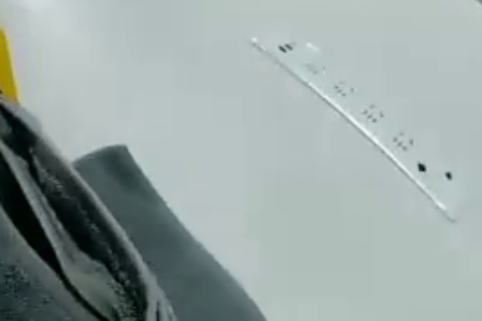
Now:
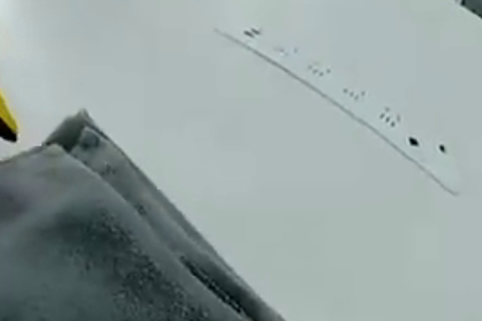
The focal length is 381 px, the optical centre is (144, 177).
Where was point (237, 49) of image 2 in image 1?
[265, 63]
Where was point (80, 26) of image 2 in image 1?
[119, 31]
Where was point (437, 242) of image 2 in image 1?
[425, 270]
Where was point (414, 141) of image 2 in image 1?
[422, 167]
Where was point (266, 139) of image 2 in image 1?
[279, 159]
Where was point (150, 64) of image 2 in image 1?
[181, 76]
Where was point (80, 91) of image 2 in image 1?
[115, 101]
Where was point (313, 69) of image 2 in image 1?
[335, 87]
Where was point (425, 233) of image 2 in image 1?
[415, 261]
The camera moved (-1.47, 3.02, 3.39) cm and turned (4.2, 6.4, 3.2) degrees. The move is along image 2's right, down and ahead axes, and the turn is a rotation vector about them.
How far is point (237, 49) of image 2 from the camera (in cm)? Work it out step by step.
In image 1: (265, 63)
Lens distortion: too large to triangulate
Depth ≈ 35.0 cm
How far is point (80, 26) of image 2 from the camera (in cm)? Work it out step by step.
In image 1: (119, 31)
Lens distortion: too large to triangulate
Depth ≈ 38.9 cm
